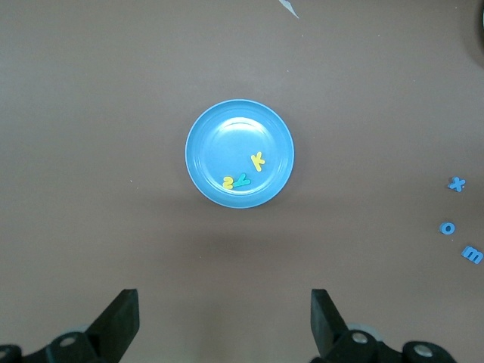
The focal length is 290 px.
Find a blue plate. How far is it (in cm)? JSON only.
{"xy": [239, 149], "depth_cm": 54.8}
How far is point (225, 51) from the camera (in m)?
0.527
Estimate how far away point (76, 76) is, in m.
0.535
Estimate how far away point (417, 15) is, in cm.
51.7
